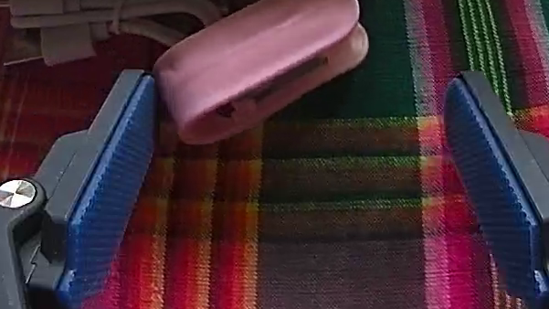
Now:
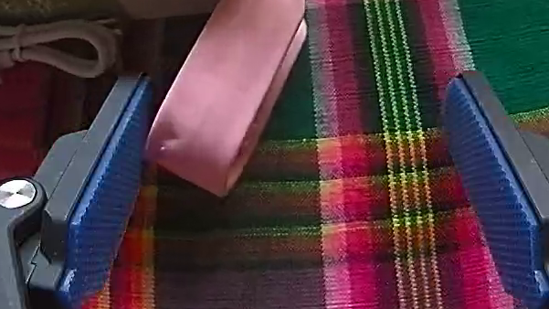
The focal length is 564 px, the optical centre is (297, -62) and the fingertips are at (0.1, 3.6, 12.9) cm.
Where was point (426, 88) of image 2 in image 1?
[514, 74]
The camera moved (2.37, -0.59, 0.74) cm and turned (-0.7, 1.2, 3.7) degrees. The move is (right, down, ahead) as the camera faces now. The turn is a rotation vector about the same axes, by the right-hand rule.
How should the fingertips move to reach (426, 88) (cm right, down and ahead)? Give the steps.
In image 1: (514, 74)
Lens distortion: too large to triangulate
Estimated depth ≈ 12.6 cm
Right of the camera ≈ 3.0 cm
Down from the camera ≈ 3.5 cm
Offset = (right, down, depth) - fingertips = (3.0, 3.5, 12.6) - (0.1, 3.6, 12.9) = (2.9, -0.1, -0.3) cm
Between the fingers? maybe
